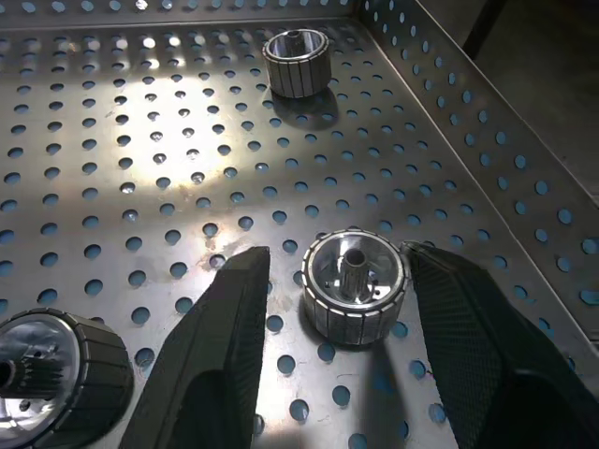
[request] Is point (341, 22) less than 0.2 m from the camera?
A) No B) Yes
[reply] A)
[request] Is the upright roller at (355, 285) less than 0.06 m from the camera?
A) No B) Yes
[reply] A)
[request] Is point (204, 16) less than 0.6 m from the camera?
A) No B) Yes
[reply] B)
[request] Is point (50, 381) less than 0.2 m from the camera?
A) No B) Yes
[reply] B)
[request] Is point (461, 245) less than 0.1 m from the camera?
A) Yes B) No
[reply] B)
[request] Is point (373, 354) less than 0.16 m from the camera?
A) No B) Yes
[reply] B)
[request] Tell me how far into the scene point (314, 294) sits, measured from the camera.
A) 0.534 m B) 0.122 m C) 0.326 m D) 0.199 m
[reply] B)
